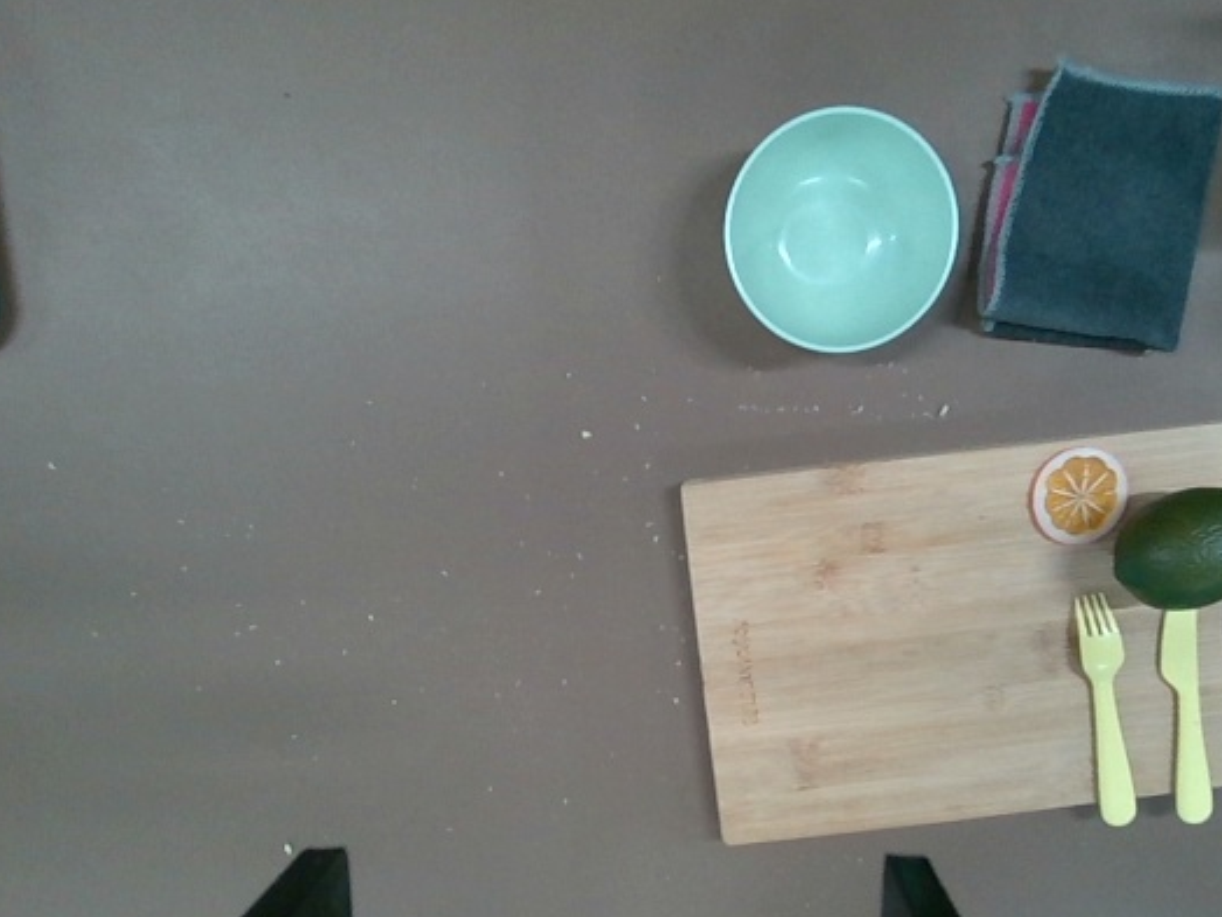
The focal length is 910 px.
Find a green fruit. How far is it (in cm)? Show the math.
Pixel: (1195, 544)
Edges: (1196, 488), (1196, 607)
Size in the image = 607 - 488 = 119 px
Actual size ~ 6.5 cm
Depth = focal length * actual size / size in the image = 910 * 6.5 / 119 = 49.7 cm
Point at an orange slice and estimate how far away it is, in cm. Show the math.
Pixel: (1080, 491)
Edges: (1031, 494), (1127, 494)
Size in the image = 1127 - 1031 = 96 px
Actual size ~ 5.6 cm
Depth = focal length * actual size / size in the image = 910 * 5.6 / 96 = 53.1 cm
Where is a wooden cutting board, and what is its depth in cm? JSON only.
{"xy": [882, 603], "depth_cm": 54.5}
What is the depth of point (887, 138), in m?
0.46
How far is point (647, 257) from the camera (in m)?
0.51
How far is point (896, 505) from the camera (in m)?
0.53
